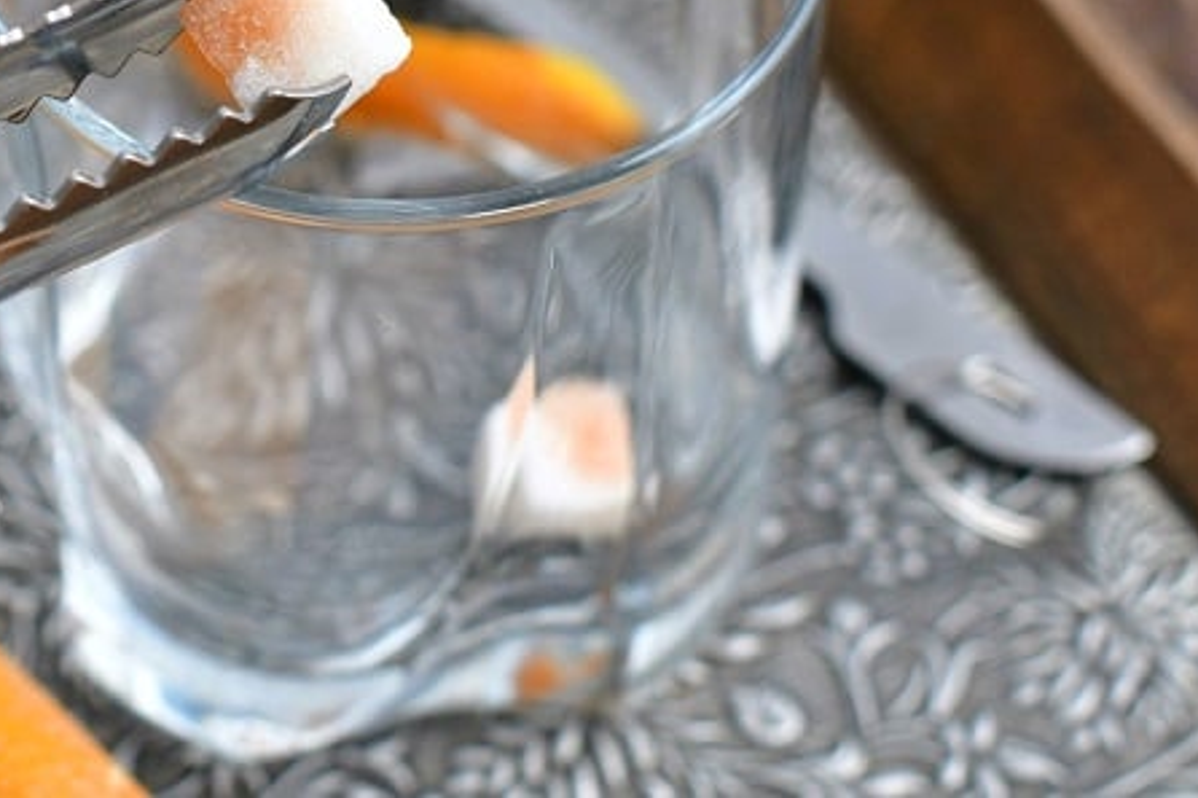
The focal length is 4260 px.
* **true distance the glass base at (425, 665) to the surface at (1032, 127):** 4.0 inches.
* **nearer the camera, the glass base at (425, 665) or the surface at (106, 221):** The surface at (106, 221).
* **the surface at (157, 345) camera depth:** 17.6 inches.
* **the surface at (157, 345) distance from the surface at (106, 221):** 3.2 inches.
